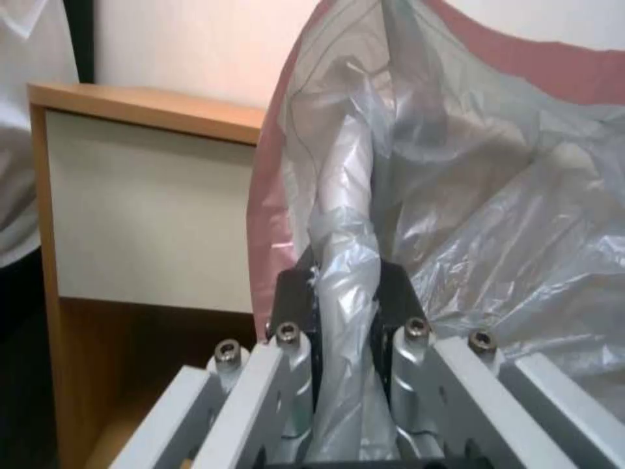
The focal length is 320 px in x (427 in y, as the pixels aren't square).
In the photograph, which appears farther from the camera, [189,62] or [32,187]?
[189,62]

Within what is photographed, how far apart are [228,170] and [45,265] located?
21.3cm

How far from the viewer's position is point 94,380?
44.4cm

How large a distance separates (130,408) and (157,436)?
0.556 metres

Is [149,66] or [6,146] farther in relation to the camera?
[149,66]

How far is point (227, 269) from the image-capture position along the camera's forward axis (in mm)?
369

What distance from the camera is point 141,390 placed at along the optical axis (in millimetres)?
552

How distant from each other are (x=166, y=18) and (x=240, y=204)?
15.61 inches

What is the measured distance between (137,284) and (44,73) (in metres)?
0.266

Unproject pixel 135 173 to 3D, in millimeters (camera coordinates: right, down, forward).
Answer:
(-185, -50, 326)

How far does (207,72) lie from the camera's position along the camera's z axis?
60.3 centimetres

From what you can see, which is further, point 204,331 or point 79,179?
point 204,331

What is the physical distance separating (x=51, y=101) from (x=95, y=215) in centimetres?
8.9

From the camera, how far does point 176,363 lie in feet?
2.017

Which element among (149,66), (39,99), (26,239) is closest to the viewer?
(39,99)

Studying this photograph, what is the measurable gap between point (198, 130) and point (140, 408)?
40.5 centimetres

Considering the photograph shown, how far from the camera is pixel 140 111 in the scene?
300 mm

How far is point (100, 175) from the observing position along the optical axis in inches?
12.65

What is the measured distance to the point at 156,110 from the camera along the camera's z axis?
30.3 centimetres

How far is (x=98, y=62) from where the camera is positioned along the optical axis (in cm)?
57.0

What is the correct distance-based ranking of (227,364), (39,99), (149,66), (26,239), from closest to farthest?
1. (227,364)
2. (39,99)
3. (26,239)
4. (149,66)

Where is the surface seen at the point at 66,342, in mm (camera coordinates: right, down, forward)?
(-294, 94, 369)

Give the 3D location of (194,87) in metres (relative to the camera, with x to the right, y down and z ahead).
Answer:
(-0.228, -0.217, 0.605)
